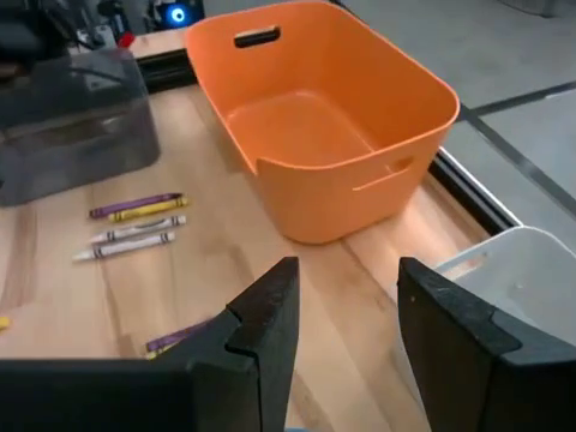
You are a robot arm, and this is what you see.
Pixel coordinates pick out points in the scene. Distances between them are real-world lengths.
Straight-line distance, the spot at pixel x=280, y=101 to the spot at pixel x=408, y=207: 23 centimetres.
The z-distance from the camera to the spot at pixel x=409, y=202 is 41 centimetres.
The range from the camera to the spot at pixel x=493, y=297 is 32 centimetres.
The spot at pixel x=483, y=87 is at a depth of 206 centimetres.
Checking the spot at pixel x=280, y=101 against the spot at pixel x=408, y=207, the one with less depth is the spot at pixel x=408, y=207.
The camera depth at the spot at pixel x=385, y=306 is 33 centimetres.
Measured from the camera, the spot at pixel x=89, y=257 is 38 centimetres away.
